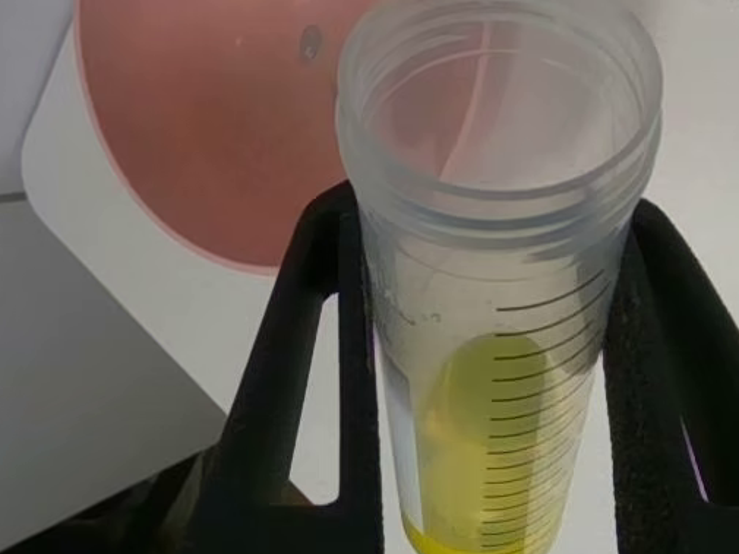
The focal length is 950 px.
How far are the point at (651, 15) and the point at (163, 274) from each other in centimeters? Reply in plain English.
Straight line: 24.0 centimetres.

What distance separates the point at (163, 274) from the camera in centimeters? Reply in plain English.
The point at (163, 274) sits about 42.9 centimetres away.

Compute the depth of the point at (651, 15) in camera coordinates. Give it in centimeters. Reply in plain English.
29.5 centimetres from the camera.

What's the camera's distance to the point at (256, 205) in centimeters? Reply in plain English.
Depth: 32.1 centimetres.

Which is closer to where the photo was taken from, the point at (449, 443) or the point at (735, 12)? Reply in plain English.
Looks like the point at (449, 443).

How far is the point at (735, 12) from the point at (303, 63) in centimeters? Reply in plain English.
~15.0 centimetres

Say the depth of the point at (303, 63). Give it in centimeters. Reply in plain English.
About 34.6 centimetres from the camera.

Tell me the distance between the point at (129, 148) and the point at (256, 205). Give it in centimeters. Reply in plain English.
Just about 4.6 centimetres.

